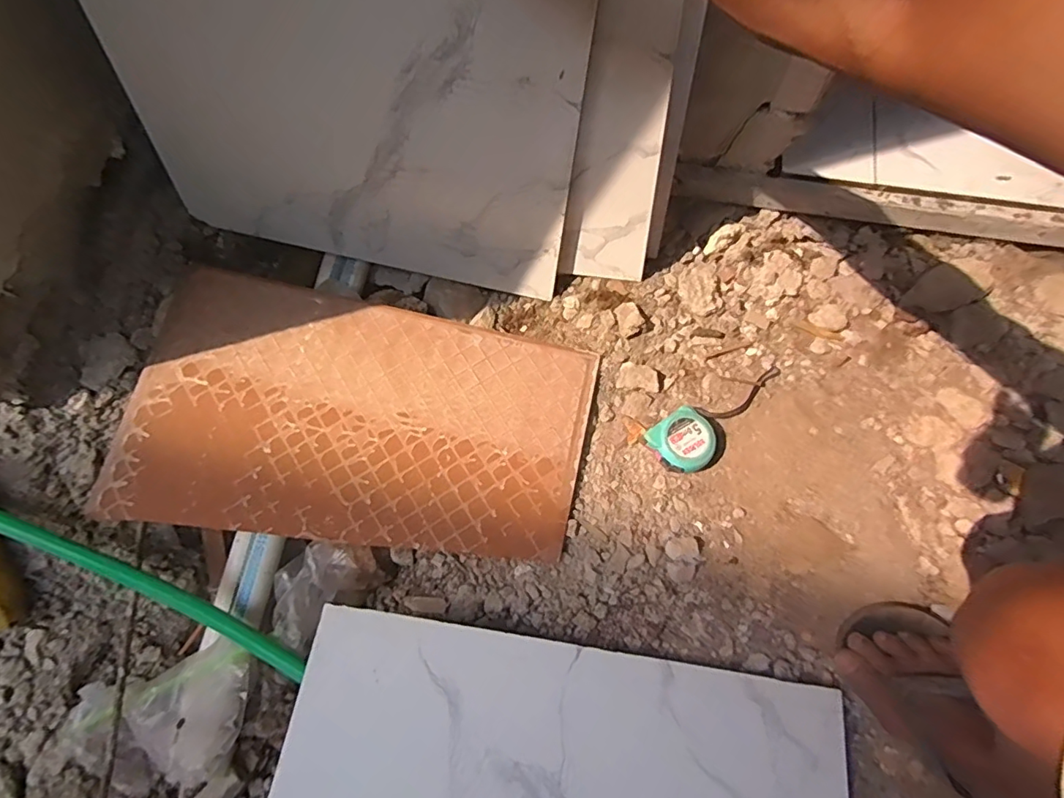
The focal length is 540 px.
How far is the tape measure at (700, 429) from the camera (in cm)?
60.9
